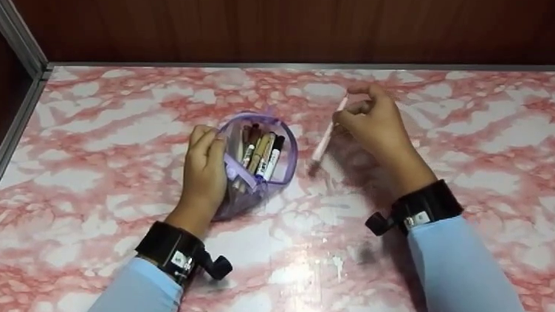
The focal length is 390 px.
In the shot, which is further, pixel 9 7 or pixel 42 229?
pixel 9 7

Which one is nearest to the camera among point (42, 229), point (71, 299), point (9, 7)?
point (71, 299)

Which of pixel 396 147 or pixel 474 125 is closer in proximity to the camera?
pixel 396 147

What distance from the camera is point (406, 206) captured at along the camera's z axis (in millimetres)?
521

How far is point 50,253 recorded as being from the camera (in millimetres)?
581

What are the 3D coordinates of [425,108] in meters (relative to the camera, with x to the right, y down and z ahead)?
(0.290, -0.093, 0.767)

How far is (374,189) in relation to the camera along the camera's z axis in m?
0.663

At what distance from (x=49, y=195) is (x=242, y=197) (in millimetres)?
327

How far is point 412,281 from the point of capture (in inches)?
22.52

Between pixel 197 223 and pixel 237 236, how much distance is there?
74 millimetres

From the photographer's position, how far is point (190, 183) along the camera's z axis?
57.3cm

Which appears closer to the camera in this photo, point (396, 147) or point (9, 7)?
point (396, 147)

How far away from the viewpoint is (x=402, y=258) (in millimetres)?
591

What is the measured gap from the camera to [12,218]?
61.2cm

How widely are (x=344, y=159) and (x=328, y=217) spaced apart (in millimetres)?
121

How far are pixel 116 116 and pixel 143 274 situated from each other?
0.357 meters

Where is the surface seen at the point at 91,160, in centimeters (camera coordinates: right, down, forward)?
(-33.0, 0.8, 67.7)

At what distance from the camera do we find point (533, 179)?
2.218ft

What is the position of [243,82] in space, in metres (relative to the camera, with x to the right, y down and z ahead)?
(-0.071, -0.150, 0.794)

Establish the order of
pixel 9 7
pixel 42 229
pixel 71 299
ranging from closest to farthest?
pixel 71 299 < pixel 42 229 < pixel 9 7

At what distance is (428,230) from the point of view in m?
0.515

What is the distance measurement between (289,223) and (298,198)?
0.154 feet

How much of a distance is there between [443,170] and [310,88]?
0.293 meters
